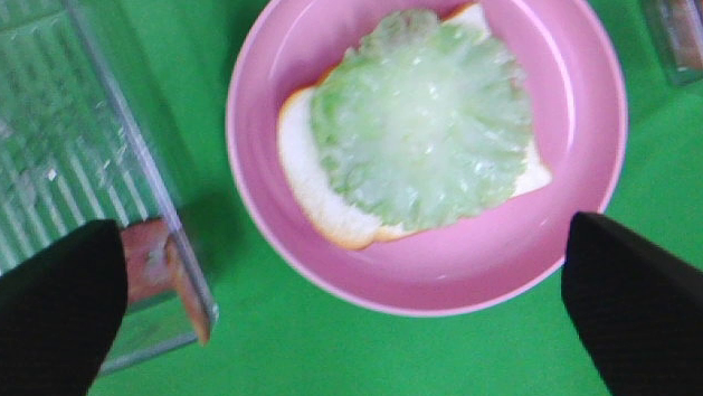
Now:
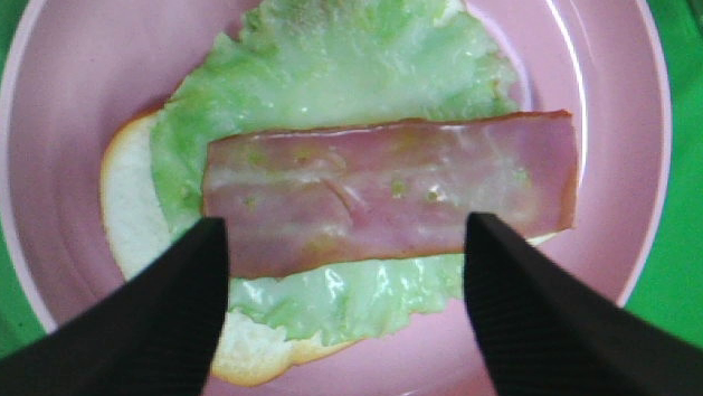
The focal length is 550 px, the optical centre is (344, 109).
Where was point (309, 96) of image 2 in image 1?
[398, 85]
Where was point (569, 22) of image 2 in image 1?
[565, 48]
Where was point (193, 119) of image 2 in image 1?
[333, 95]
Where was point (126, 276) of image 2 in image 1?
[292, 180]
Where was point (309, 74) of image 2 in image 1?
[399, 72]
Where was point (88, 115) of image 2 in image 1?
[274, 91]
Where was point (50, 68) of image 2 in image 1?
[261, 63]
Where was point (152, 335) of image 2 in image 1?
on the gripper
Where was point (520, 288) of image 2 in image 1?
on the gripper
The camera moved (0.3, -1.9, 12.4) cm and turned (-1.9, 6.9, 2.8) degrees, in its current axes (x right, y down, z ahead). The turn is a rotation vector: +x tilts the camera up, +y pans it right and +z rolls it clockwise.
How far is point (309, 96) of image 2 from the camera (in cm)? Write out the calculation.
Match in image 1: (398, 85)
Lens distortion: small
With the camera's turn undone = (398, 85) rotated by (1.9, -6.9, -2.8) degrees = (330, 66)
Shift in y = 66 - 96 = -30 px
Pixels from centre = 66 - 109 = -43 px
Depth = (focal length · move down - pixels from centre · move ahead) / shift = (550 · (-1.9) - (-43) · 12.4) / (-30) = (-1045 - (-533.2)) / (-30) = -511.8 / (-30) = 17.1 cm
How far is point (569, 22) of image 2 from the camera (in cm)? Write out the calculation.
Match in image 1: (565, 48)
Lens distortion: small
With the camera's turn undone = (565, 48) rotated by (1.9, -6.9, -2.8) degrees = (489, 23)
Shift in x = 489 - 569 = -80 px
Pixels from centre = 489 - 344 = 145 px
Depth = (focal length · move right - pixels from centre · move ahead) / shift = (550 · 0.3 - 145 · 12.4) / (-80) = (165 - 1798) / (-80) = -1633 / (-80) = 20.4 cm
